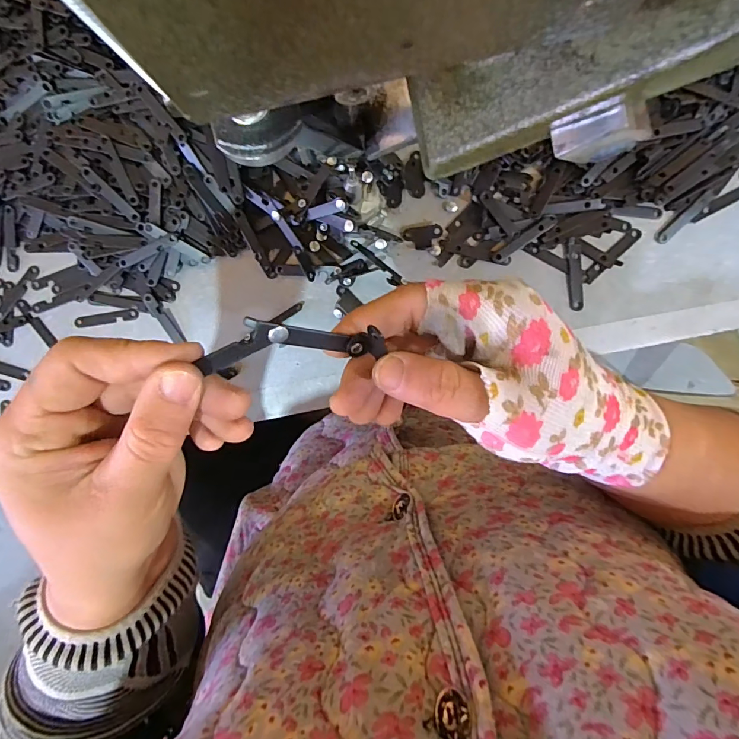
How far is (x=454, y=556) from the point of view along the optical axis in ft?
0.79

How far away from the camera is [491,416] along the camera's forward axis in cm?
16.3

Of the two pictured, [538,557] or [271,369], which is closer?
[538,557]

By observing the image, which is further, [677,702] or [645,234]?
[645,234]

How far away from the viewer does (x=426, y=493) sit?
28.6 centimetres

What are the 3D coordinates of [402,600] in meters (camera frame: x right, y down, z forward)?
(0.014, 0.108, 0.216)

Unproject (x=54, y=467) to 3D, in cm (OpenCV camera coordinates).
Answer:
(-11.3, 3.4, 14.9)

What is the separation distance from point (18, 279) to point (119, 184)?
0.395 ft

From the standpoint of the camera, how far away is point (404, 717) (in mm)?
182

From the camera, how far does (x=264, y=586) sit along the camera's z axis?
265 millimetres

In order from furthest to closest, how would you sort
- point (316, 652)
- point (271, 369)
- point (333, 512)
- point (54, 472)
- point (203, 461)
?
point (203, 461), point (271, 369), point (333, 512), point (316, 652), point (54, 472)

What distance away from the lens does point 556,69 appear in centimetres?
11.3

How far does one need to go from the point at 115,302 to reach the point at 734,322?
0.47m

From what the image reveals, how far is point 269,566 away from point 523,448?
18.6 centimetres

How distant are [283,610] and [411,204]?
0.28m

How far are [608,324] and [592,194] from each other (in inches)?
3.85

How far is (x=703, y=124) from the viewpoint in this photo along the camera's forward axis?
1.001ft

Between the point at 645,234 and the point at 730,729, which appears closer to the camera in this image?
the point at 730,729

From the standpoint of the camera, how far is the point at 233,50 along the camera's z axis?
6.5 centimetres

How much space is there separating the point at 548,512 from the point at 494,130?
207 mm

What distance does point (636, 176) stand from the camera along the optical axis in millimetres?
310

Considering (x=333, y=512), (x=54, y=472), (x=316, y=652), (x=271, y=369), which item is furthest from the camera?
(x=271, y=369)

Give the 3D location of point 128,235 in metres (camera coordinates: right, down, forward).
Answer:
(-0.183, -0.103, 0.299)
